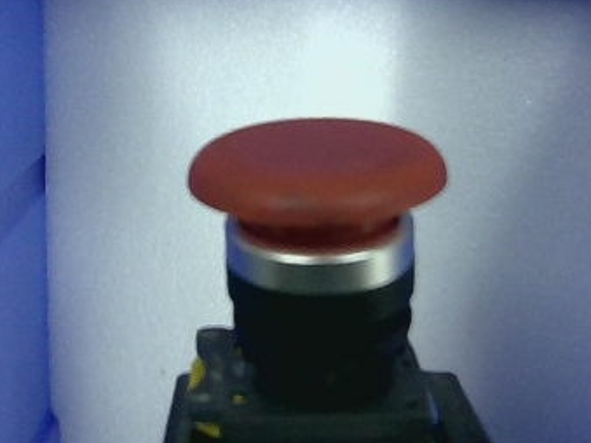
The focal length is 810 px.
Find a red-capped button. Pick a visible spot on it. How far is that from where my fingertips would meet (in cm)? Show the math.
Where the fingertips would meet: at (315, 422), depth ≈ 16.0 cm
Red-capped button: at (309, 184), depth ≈ 12.3 cm
Ahead = object depth − fingertip depth = 12.3 − 16.0 = -3.7 cm
Right of the fingertips ≈ -0.4 cm
Down from the fingertips ≈ -5.0 cm
Straight-line distance = √(ahead² + right² + down²) = √((-3.7)² + (-0.4)² + (-5.0)²) = 6.2 cm
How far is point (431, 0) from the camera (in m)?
0.22
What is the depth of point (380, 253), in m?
0.12
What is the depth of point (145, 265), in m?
0.24
